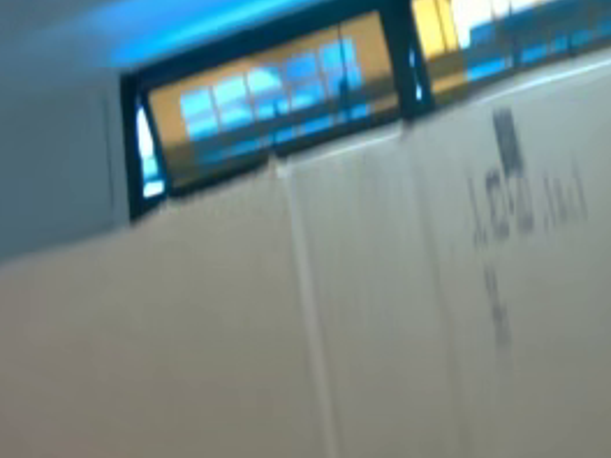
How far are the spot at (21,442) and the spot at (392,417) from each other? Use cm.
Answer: It comes to 47.3 cm.
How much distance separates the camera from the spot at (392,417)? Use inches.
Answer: Approximately 28.0 in.
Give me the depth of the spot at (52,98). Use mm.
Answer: Roughly 3404 mm from the viewpoint.
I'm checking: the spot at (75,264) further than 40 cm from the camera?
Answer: yep
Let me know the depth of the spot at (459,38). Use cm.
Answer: That's 290.0 cm.
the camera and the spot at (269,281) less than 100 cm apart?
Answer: yep
